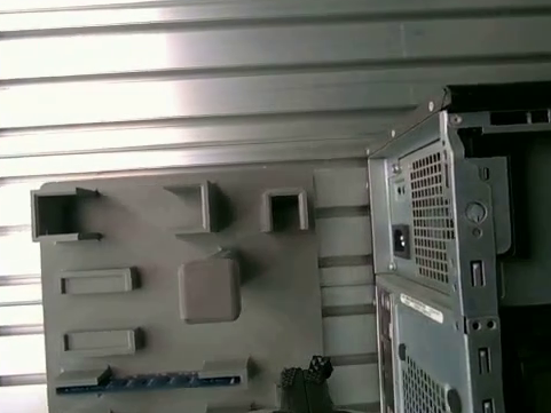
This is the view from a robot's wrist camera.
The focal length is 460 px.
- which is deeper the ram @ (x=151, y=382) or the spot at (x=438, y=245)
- It's the ram @ (x=151, y=382).
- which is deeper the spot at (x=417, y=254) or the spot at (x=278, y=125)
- It's the spot at (x=278, y=125).
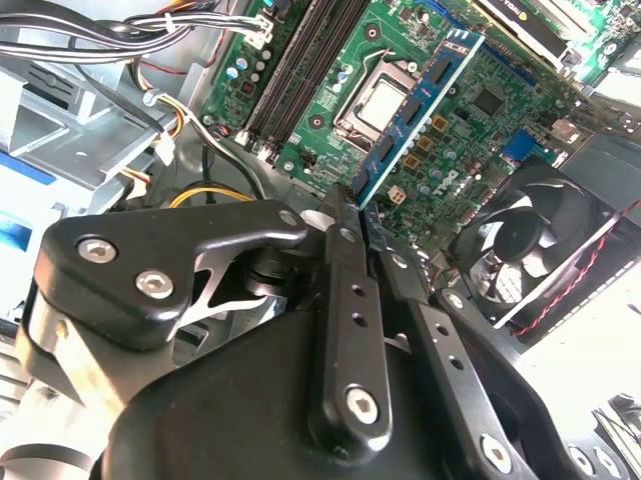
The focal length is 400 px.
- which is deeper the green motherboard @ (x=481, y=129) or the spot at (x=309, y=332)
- It's the green motherboard @ (x=481, y=129).
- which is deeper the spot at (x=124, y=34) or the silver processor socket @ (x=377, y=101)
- It's the silver processor socket @ (x=377, y=101).
